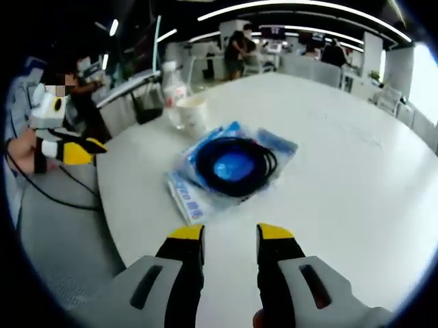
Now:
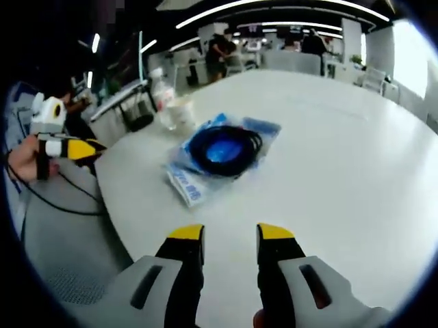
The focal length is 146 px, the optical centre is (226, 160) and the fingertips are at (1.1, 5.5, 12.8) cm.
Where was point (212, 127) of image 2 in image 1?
[223, 137]
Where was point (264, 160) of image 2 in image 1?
[275, 182]
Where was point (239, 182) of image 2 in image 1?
[246, 204]
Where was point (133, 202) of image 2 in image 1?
[130, 206]
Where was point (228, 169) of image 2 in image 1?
[236, 188]
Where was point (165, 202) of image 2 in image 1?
[163, 213]
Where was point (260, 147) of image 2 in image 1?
[274, 170]
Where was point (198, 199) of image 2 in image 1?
[200, 218]
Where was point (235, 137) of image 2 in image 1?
[247, 151]
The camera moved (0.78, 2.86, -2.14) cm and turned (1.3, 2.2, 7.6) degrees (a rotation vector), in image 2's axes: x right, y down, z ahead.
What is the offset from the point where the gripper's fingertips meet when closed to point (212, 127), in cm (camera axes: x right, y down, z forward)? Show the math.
In image 1: (223, 137)
Lens distortion: small
Without the rotation = (223, 137) rotated by (-1.3, -2.2, -7.6) degrees = (215, 141)
Disparity in y = 141 - 127 = 14 px
Pixels from centre = 141 - 160 = -19 px
Depth = (focal length × move down - pixels from centre × move ahead) / disparity = (146 × 2.86 - (-19) × (-2.14)) / 14 = (417.56 - 40.66) / 14 = 376.9 / 14 = 26.9 cm
Right of the camera = (x - centre x) × depth / focal length = (212 - 226) × 26.9 / 146 = -2.6 cm
Down from the camera = (y - centre y) × depth / focal length = (127 - 160) × 26.9 / 146 = -6.1 cm
From the fingertips = (right, down, depth) - fingertips = (-2.6, -6.1, 26.9) - (1.1, 5.5, 12.8) = (-3.7, -11.6, 14.1) cm
Would the fingertips close on that exact spot? no
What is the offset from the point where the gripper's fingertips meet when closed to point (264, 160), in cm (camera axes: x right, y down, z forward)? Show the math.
In image 1: (275, 182)
Lens distortion: small
Without the rotation = (275, 182) rotated by (-1.3, -2.2, -7.6) degrees = (272, 179)
Disparity in y = 179 - 160 = 19 px
Pixels from centre = 179 - 160 = 19 px
Depth = (focal length × move down - pixels from centre × move ahead) / disparity = (146 × 2.86 - 19 × (-2.14)) / 19 = (417.56 - (-40.66)) / 19 = 458.22 / 19 = 24.1 cm
Right of the camera ≈ 6.5 cm
Down from the camera ≈ 0.1 cm
From the fingertips = (right, down, depth) - fingertips = (6.5, 0.1, 24.1) - (1.1, 5.5, 12.8) = (5.4, -5.4, 11.3) cm
Would the fingertips close on that exact spot? no
